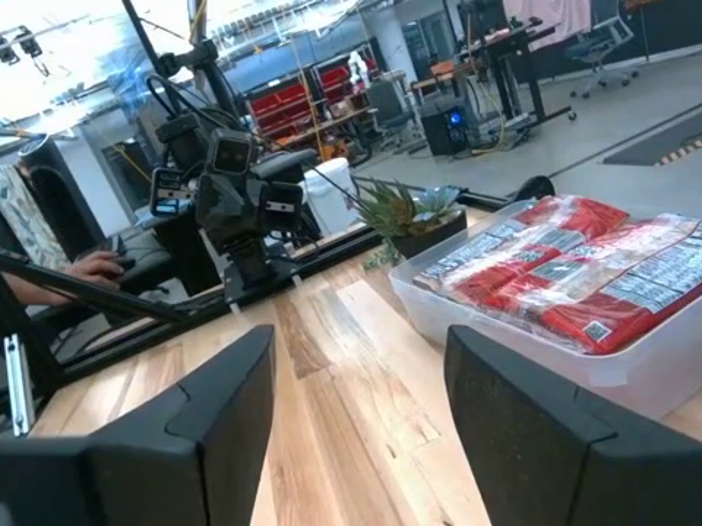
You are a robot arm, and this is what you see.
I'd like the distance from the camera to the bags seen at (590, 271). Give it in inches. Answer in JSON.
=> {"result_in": 14.0}
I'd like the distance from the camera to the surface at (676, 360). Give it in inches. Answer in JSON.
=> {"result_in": 11.4}
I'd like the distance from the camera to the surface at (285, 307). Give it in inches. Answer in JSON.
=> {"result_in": 26.3}
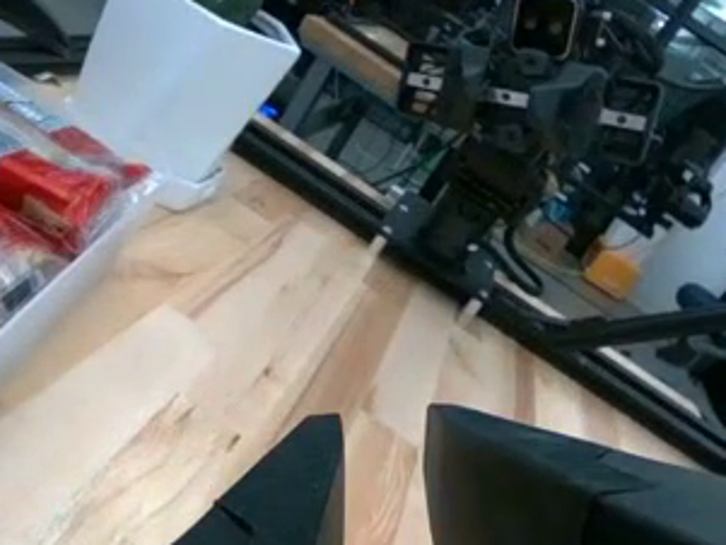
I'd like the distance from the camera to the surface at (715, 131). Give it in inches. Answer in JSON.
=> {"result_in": 135.9}
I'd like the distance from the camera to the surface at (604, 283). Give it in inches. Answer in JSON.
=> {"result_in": 135.1}
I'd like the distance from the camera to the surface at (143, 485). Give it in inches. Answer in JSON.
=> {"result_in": 12.6}
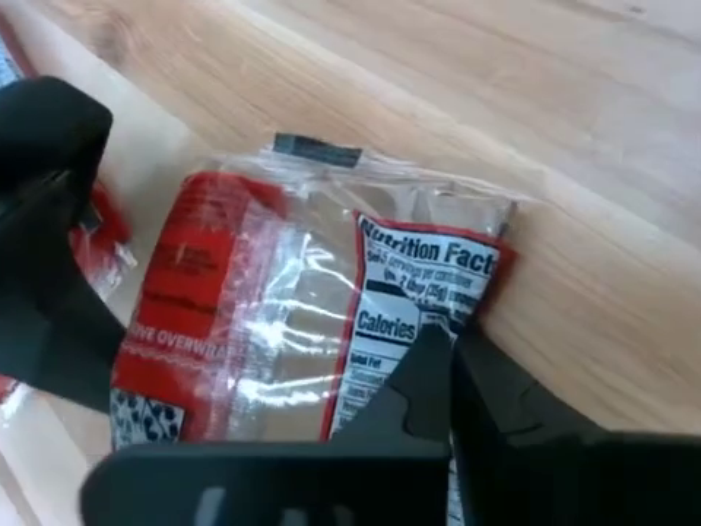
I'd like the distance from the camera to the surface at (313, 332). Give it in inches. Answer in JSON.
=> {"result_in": 4.5}
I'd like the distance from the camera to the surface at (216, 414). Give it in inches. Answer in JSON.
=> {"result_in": 4.7}
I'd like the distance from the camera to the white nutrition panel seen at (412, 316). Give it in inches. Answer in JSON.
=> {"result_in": 4.1}
